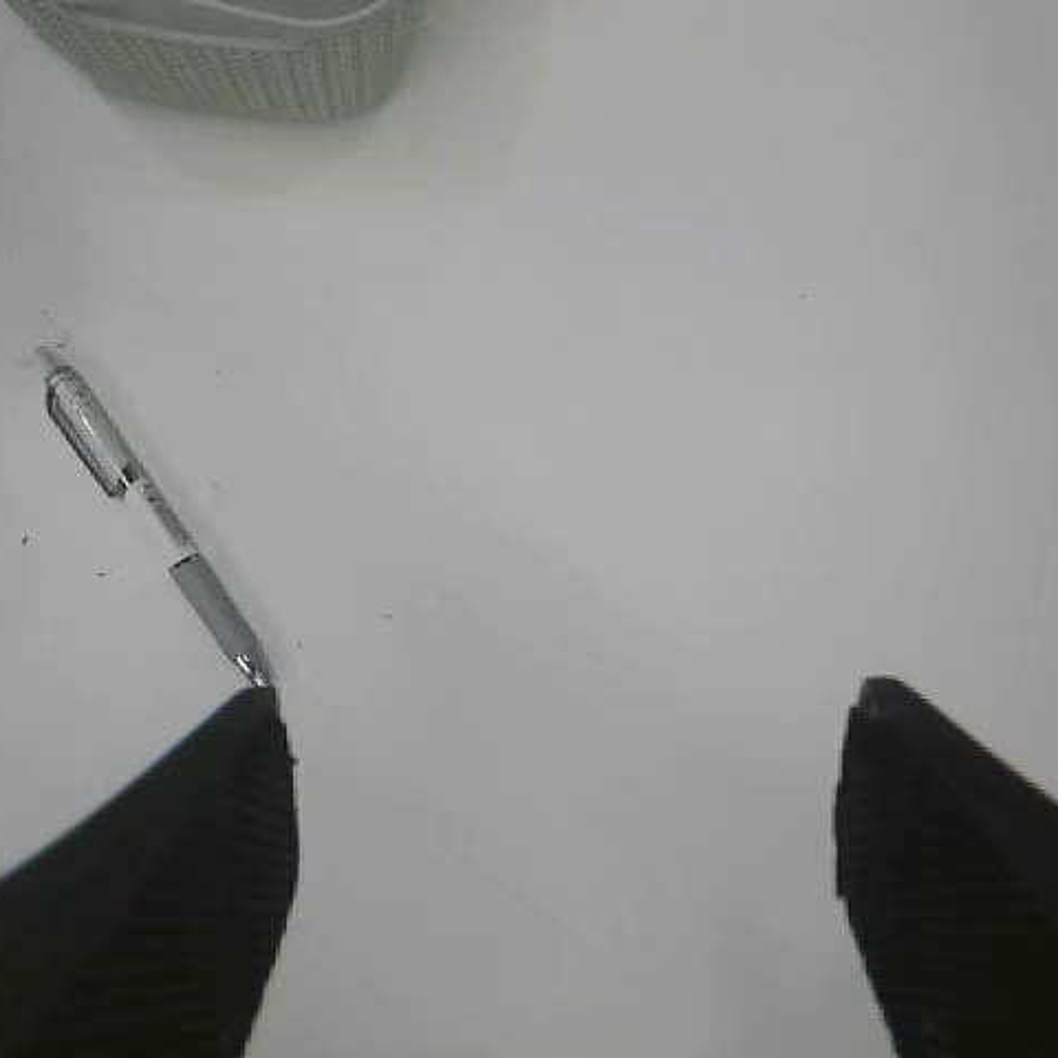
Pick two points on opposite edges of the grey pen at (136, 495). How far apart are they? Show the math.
True size ≈ 13.8 cm
Edge pixels: (48, 371), (270, 685)
Size in pixels = √((270 − 48)² + (685 − 371)²) = 385 px
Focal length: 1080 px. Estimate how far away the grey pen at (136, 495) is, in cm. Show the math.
Distance from the camera = focal length × true size / size in pixels = 1080 × 13.8 / 385 = 38.7 cm
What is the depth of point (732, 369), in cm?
42.8
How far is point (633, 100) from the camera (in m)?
0.440
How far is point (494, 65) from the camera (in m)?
0.437
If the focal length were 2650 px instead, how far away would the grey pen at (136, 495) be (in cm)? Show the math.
Distance from the camera = focal length × true size / size in pixels = 2650 × 13.8 / 385 = 95.0 cm
